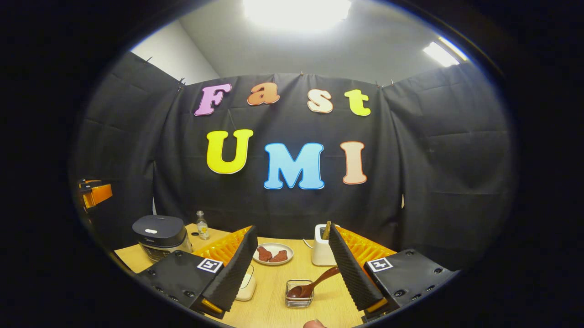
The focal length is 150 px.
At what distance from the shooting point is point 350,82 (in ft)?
3.422

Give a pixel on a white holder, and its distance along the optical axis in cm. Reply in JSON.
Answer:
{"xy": [322, 250], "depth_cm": 47.5}

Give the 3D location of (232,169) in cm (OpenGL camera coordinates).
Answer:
(-39.8, -1.8, -86.7)

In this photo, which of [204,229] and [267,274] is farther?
[204,229]

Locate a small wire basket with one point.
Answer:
[298,302]

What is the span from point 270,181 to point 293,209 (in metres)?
0.240

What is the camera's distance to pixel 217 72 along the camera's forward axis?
234.2 centimetres

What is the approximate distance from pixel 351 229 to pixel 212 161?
105.7 centimetres

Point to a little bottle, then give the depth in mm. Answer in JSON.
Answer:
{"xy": [201, 225], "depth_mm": 625}

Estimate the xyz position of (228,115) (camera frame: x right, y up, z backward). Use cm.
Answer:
(-48.4, 42.8, -93.4)

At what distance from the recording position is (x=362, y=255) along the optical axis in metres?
0.077

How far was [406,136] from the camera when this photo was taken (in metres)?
0.766

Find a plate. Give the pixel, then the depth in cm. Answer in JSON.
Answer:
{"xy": [274, 250], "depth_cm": 61.5}

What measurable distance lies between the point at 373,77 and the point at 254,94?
8.103ft

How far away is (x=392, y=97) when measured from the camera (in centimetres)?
88.3

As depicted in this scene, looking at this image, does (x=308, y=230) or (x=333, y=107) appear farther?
(x=333, y=107)

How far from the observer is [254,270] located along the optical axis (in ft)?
1.428

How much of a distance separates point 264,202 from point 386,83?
64.66 inches

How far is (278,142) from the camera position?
3.013 ft

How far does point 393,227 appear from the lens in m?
0.730

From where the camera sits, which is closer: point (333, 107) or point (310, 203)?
point (310, 203)
